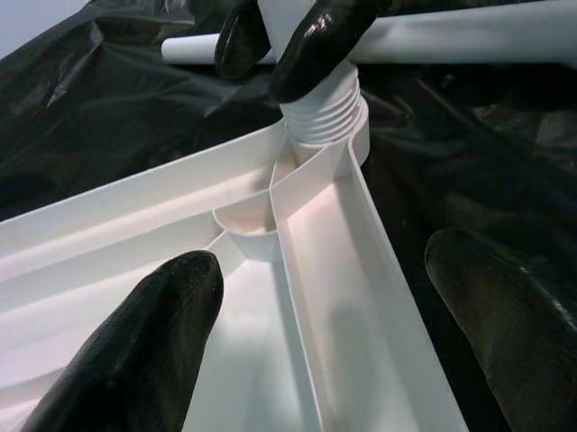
How far does the camera sit from the surface at x=128, y=101? Answer in a sentence. -> In camera coordinates, the surface at x=128, y=101 has a depth of 31.8 centimeters.
Determine whether the surface at x=133, y=177 is located at a distance greater than 40 centimeters from the camera. -> No.
So how far away from us is the surface at x=177, y=194 in this picture? Answer in a sentence. -> The scene depth at the surface at x=177, y=194 is 24.5 centimeters.
From the camera, how far is the surface at x=129, y=109? Answer in a sentence. -> As far as I can tell, the surface at x=129, y=109 is 31.1 centimeters from the camera.
Looking at this photo, what's the depth of the surface at x=21, y=317? Answer in a sentence. -> In this image, the depth of the surface at x=21, y=317 is roughly 23.2 centimeters.
how far away is the surface at x=526, y=21 from the camera in this shot
Answer in a sentence. -> Measured from the camera, the surface at x=526, y=21 is 22.6 centimeters away.
How far are the surface at x=21, y=317 and the surface at x=177, y=194 from each other? Answer in a sentence. -> The straight-line distance between the surface at x=21, y=317 and the surface at x=177, y=194 is 12.5 centimeters.
Give the depth of the surface at x=142, y=157 relative to the camera. Answer in a sentence. -> From the viewpoint of this photo, the surface at x=142, y=157 is 27.9 centimeters away.
